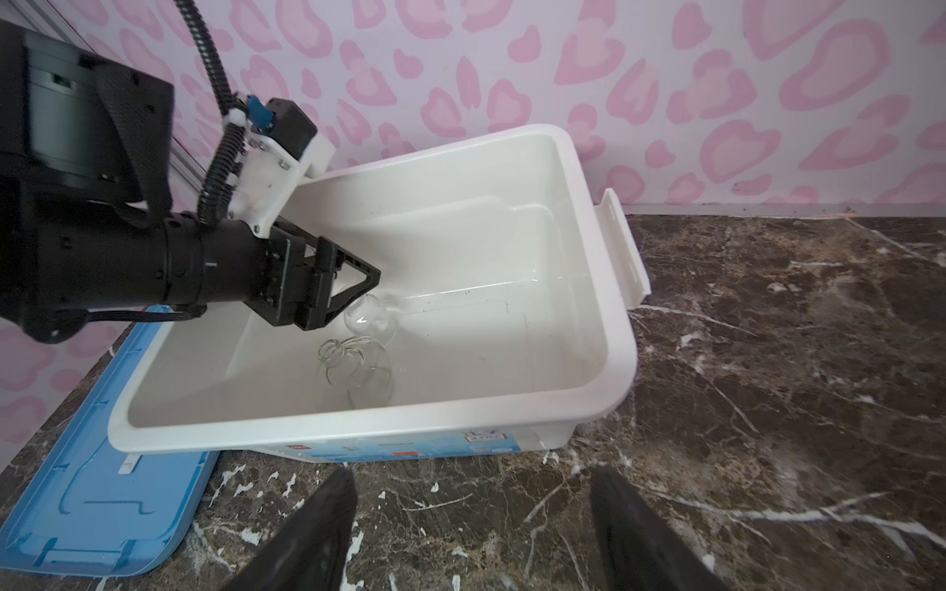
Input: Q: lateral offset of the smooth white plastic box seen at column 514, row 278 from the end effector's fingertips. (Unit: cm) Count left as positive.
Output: -5.8
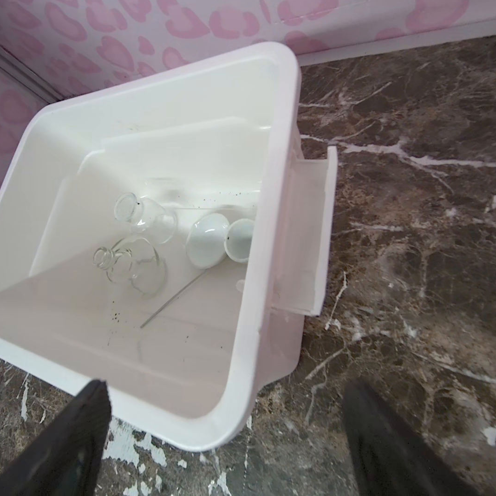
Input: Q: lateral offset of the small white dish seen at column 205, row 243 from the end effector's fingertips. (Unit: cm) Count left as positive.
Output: 1.7
